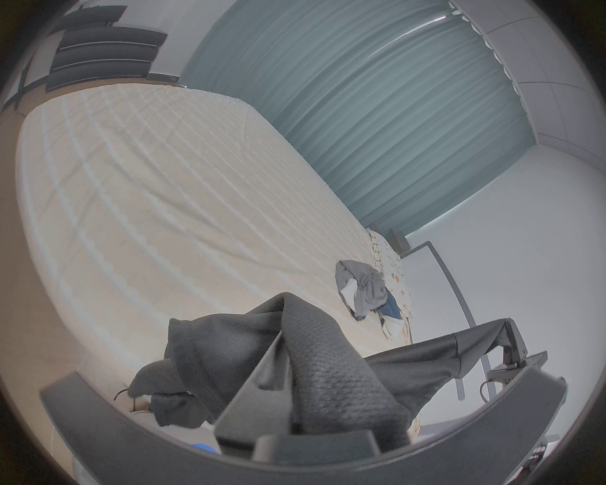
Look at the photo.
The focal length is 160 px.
Camera-to-point (334,209) range?
a) 42.5in
b) 91.1in
c) 19.8in
Answer: a
Work out how far point (347,222) is from the camera's viewpoint.
a) 8.3in
b) 14.5in
c) 25.4in
d) 44.6in
Answer: d
What's the range from the camera to point (300,138)?
a) 56.0in
b) 29.4in
Answer: a
how much behind point (326,198) is point (399,177)
a) 22.2in
b) 12.0in
c) 75.7in
d) 41.0in
Answer: b
